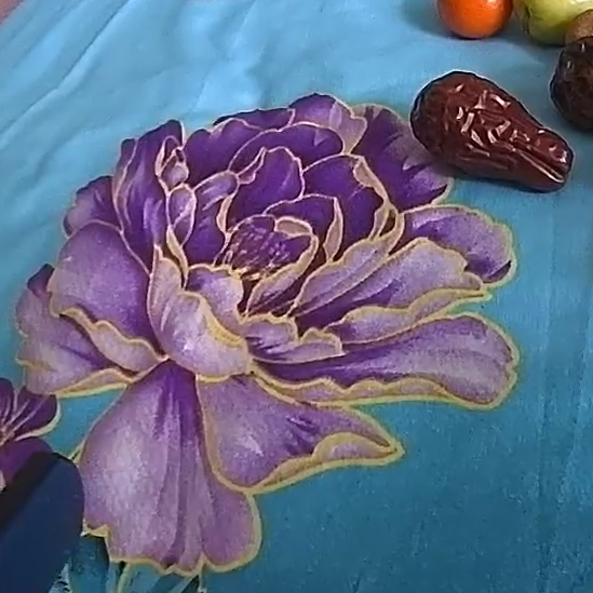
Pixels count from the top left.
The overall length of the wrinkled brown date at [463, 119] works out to 0.054m.
